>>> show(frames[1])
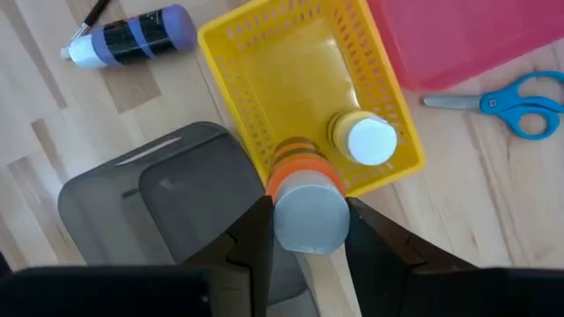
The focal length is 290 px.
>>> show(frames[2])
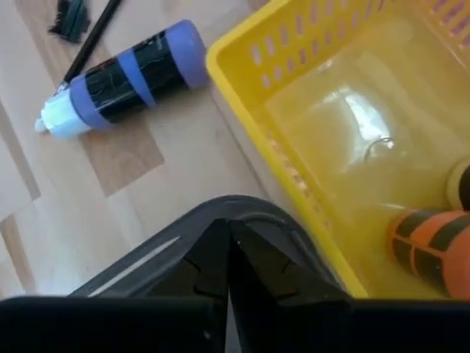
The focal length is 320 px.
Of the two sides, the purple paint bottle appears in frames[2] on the left.
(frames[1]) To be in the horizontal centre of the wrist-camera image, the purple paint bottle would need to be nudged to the right.
